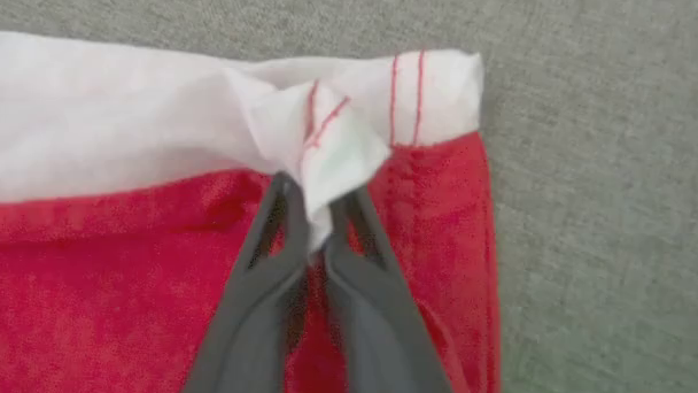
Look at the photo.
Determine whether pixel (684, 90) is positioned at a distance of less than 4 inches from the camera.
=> No
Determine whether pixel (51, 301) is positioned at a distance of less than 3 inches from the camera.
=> No
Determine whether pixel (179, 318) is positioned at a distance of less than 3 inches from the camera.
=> No
